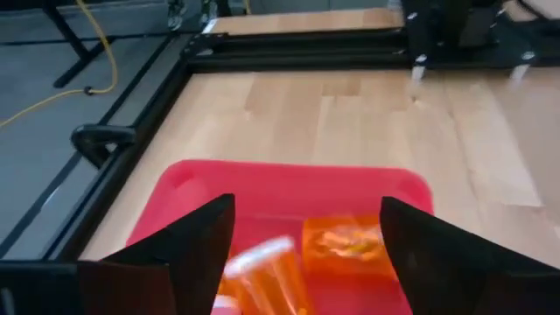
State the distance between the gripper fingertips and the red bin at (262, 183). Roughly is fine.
Looks like 11cm.

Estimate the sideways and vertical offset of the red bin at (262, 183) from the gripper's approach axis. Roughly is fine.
Move the gripper 3cm to the left and 4cm down.

